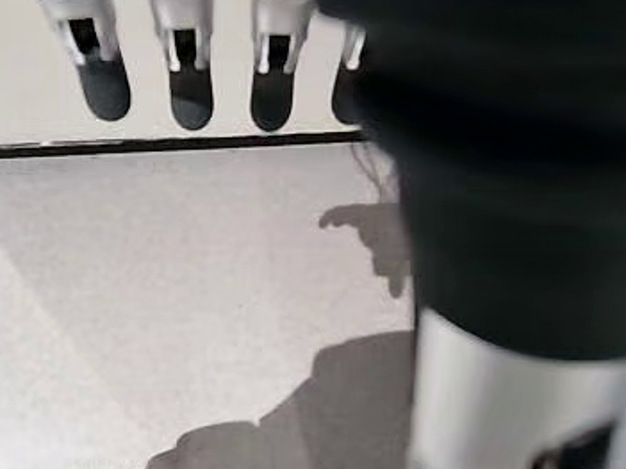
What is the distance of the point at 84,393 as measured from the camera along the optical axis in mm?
532

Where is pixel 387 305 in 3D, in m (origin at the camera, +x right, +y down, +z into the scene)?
(0.088, 0.087, 0.670)

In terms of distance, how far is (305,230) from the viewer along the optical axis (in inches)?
26.86

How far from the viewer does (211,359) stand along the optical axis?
0.58 m

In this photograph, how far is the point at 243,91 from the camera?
598 mm

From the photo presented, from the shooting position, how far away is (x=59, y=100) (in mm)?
545

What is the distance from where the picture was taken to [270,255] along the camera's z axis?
65.6 cm

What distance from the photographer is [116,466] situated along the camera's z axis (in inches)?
20.03

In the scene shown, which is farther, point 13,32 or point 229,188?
point 229,188

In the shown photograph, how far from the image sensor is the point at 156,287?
0.60m

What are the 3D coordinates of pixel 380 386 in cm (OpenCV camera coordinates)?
(7.6, 17.2, 62.2)

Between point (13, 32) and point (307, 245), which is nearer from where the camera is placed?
point (13, 32)

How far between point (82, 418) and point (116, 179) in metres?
0.28

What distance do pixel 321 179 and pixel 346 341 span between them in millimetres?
210

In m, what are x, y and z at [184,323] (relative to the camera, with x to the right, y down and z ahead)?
(-0.144, 0.100, 0.594)

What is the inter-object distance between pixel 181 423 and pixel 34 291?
21.8 centimetres

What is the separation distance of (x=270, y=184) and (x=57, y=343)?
1.039 ft

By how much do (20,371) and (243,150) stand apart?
1.210 feet

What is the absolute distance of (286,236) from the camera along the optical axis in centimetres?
67.2

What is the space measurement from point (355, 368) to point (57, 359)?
1.083ft
